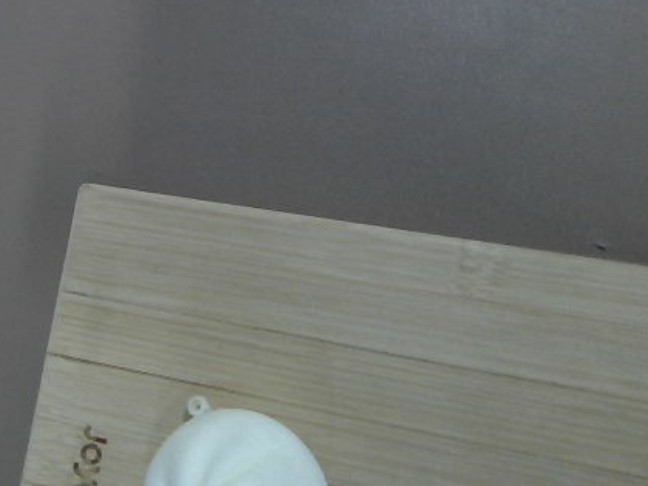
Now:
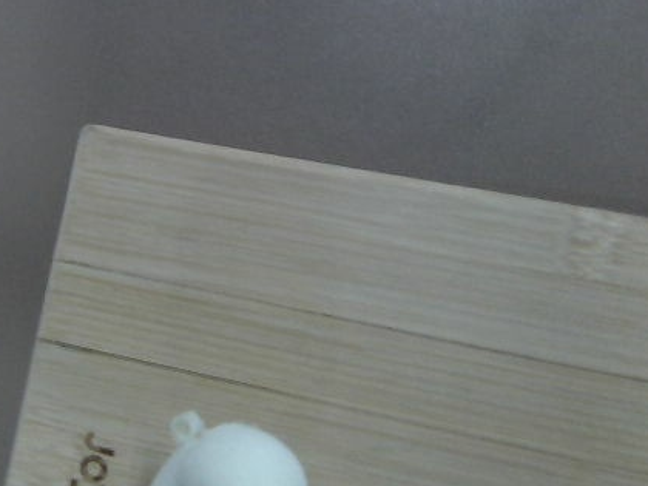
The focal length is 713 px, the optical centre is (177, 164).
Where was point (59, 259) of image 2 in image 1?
[63, 290]
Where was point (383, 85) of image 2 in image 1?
[318, 145]
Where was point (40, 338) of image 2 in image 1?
[49, 351]
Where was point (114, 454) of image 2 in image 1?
[107, 442]
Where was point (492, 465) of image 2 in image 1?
[400, 446]
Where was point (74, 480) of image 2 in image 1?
[76, 463]
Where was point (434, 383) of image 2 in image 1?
[353, 382]
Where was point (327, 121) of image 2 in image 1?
[274, 174]
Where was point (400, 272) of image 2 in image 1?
[326, 295]
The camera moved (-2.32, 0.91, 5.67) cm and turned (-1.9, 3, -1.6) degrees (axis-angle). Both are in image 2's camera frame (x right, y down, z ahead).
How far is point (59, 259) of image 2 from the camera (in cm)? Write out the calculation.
Same point in image 1: (63, 290)
Lens distortion: small
Without the rotation = (63, 290) rotated by (1.9, -3, 1.6) degrees = (22, 263)
Shift in x = 22 - 59 = -37 px
Pixels from centre = 22 - 177 = -155 px
Depth = (focal length * move right - pixels from centre * move ahead) / shift = (713 * (-2.32) - (-155) * 5.67) / (-37) = (-1654.16 - (-878.85)) / (-37) = -775.31 / (-37) = 21.0 cm
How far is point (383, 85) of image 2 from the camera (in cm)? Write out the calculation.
Same point in image 1: (318, 145)
Lens distortion: small
Without the rotation = (318, 145) rotated by (1.9, -3, 1.6) degrees = (281, 125)
Shift in x = 281 - 383 = -102 px
Pixels from centre = 281 - 177 = 104 px
Depth = (focal length * move right - pixels from centre * move ahead) / shift = (713 * (-2.32) - 104 * 5.67) / (-102) = (-1654.16 - 589.68) / (-102) = -2243.84 / (-102) = 22.0 cm
